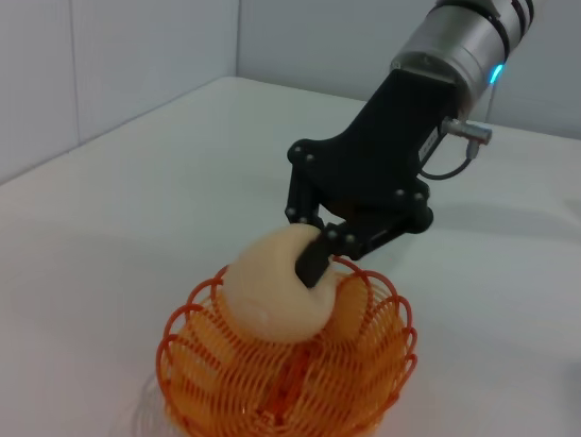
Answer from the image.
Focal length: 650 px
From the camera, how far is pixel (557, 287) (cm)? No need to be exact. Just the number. 53
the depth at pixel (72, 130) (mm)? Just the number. 659
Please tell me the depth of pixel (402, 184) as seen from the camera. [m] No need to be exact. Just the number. 0.33
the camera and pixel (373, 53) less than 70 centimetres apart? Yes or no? no
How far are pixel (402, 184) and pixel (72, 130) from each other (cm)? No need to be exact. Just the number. 44
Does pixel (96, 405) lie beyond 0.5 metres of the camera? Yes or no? no
